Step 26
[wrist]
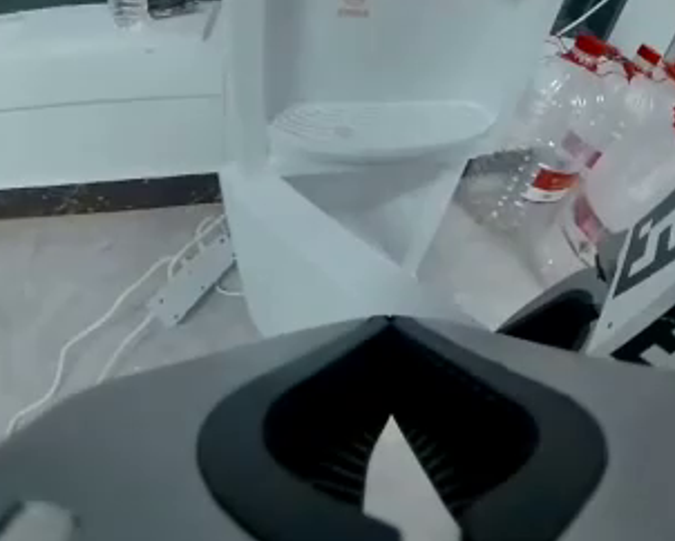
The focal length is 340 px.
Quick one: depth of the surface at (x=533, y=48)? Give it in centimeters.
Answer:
It's 25.2 centimetres away.
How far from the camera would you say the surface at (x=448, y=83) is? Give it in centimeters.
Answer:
The depth is 28.9 centimetres.
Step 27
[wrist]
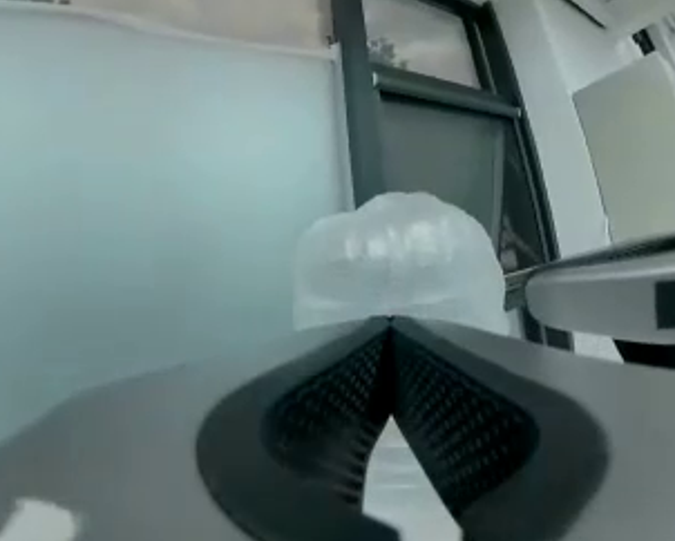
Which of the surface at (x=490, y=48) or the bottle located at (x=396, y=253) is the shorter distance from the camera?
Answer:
The bottle located at (x=396, y=253) is in front.
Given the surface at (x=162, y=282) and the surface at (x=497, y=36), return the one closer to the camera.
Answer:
Should be the surface at (x=162, y=282).
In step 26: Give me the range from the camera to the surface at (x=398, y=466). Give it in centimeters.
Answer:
Roughly 55.6 centimetres from the viewpoint.
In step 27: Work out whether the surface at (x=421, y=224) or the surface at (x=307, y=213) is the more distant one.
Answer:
The farther one is the surface at (x=307, y=213).
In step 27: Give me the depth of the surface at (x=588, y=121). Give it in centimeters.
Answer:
It's 108.6 centimetres away.
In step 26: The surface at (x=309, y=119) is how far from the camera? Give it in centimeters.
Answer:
Around 27.3 centimetres.
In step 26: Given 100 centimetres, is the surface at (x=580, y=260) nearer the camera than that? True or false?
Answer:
True
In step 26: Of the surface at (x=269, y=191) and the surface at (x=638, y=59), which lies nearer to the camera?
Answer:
The surface at (x=269, y=191) is nearer.
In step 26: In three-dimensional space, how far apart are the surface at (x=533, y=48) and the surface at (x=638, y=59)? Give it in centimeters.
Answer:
Best guess: 66.5 centimetres.
